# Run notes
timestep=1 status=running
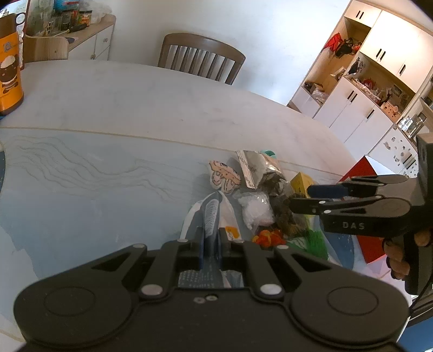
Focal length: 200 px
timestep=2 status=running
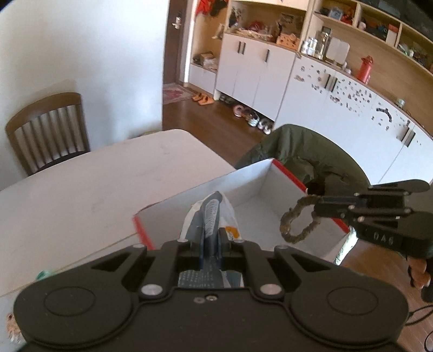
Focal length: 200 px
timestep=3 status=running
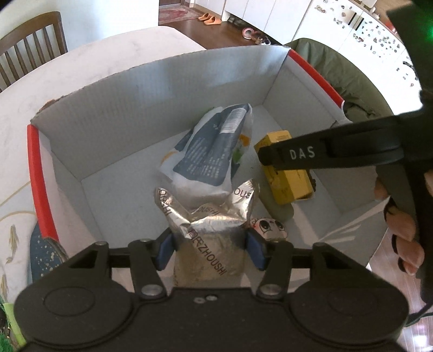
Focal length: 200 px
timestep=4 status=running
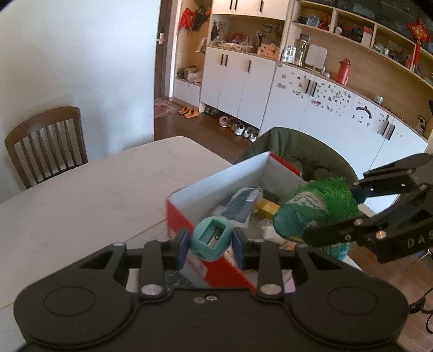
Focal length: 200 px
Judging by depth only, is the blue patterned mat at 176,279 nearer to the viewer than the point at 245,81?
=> yes
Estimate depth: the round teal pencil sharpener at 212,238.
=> 16.0 centimetres
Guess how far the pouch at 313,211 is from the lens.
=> 15.1 centimetres
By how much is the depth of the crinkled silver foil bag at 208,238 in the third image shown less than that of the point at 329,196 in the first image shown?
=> 8.4 centimetres
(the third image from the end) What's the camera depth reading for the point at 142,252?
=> 8.7 centimetres
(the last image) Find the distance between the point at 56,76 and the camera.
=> 69.8 centimetres
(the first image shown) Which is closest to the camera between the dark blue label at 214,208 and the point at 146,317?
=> the point at 146,317
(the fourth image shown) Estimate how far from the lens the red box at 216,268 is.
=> 26.6 centimetres
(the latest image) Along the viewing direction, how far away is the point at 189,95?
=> 268.7 centimetres
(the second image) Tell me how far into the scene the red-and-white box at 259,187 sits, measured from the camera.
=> 43.4 centimetres
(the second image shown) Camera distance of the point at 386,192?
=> 16.1 centimetres
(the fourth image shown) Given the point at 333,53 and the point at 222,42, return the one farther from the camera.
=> the point at 222,42
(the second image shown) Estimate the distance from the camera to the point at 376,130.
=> 121.5 centimetres
